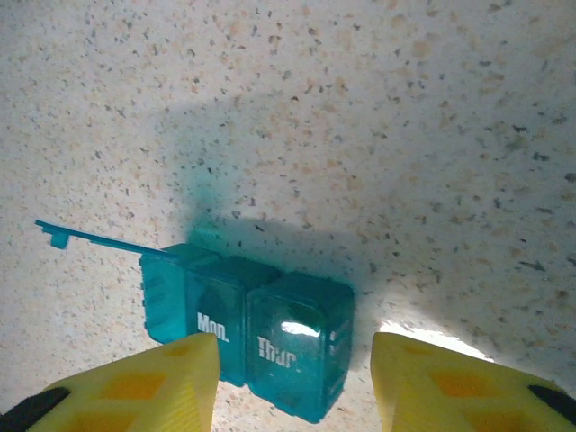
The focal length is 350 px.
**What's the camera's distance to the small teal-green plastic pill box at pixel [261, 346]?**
0.113 m

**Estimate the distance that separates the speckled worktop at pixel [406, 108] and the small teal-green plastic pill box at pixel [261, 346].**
0.084 m

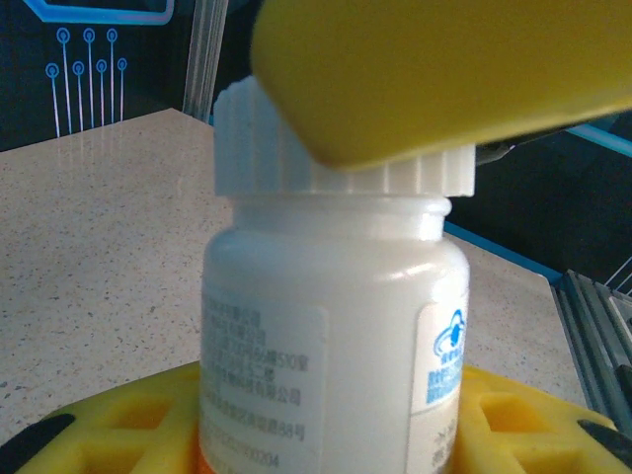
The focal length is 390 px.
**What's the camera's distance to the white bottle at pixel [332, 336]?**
0.052 m

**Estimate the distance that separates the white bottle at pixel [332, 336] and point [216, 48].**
0.738 m

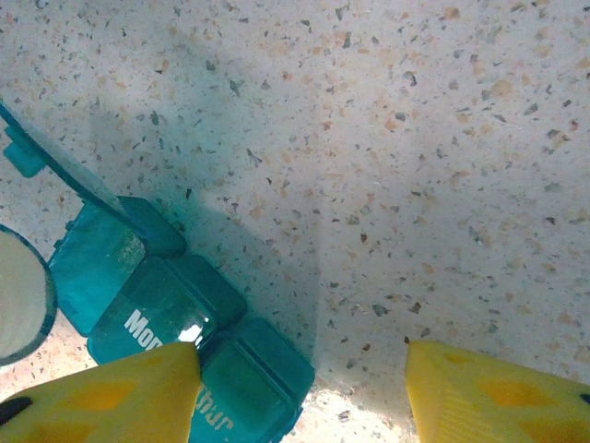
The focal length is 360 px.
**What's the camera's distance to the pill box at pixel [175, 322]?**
0.098 m

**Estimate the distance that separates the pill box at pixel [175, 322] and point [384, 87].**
0.088 m

